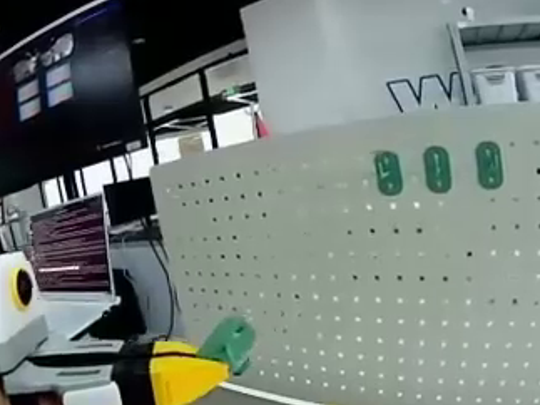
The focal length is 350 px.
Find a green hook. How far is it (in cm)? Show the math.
Position in the image: (226, 340)
Edge pixels: (220, 362), (248, 320)
Apparent size = √((248 - 220)² + (362 - 320)²) = 50 px
True size ≈ 3.0 cm
Depth = focal length · true size / apparent size = 350 · 3.0 / 50 = 21.0 cm
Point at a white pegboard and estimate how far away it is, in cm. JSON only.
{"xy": [473, 285], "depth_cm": 30.0}
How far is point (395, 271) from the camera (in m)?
0.35
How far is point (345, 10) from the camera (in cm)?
237.3
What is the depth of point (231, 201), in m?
0.45
